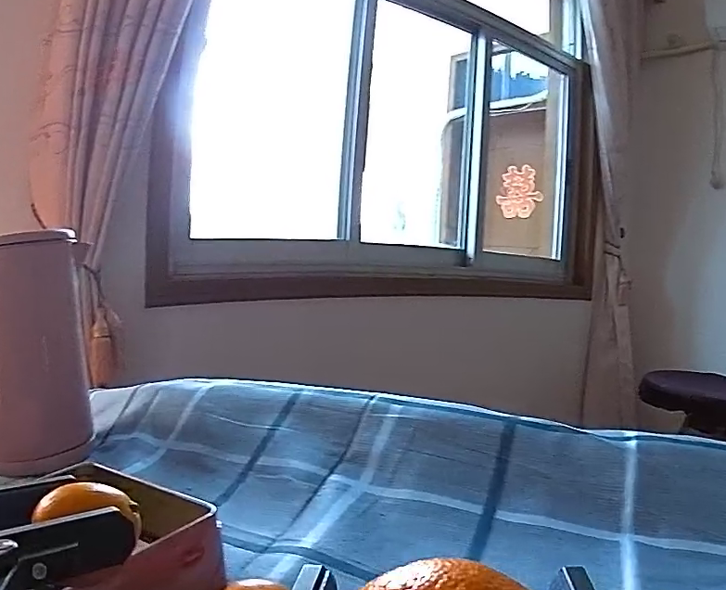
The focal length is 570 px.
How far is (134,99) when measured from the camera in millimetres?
1092

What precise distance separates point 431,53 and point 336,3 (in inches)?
16.11

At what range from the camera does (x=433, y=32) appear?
1.859 metres

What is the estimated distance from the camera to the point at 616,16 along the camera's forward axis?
6.953 feet

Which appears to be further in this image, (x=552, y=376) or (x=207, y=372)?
(x=552, y=376)

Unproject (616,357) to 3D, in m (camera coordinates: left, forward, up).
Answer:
(-1.073, 2.250, -0.237)

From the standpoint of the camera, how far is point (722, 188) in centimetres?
212.0

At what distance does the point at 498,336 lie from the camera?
1987mm

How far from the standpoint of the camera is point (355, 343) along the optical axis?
1.619 metres

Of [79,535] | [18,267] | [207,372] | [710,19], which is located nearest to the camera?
[79,535]

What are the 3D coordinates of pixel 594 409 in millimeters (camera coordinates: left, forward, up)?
(-1007, 2297, -475)

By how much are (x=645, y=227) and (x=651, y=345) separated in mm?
557

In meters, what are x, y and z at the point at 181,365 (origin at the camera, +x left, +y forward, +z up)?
(0.437, 1.312, -0.151)

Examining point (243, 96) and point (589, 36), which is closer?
point (243, 96)

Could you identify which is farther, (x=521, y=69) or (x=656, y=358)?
(x=656, y=358)

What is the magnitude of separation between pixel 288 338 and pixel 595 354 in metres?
1.462

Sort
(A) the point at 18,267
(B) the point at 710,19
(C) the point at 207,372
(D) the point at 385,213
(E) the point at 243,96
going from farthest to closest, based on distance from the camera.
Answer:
(B) the point at 710,19, (D) the point at 385,213, (E) the point at 243,96, (C) the point at 207,372, (A) the point at 18,267

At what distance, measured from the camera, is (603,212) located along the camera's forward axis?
230.4 centimetres

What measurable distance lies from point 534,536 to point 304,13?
5.276 feet

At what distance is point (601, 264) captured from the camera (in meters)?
2.326

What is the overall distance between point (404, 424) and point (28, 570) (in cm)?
37.7

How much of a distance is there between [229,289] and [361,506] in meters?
1.053

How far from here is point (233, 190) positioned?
1480 mm
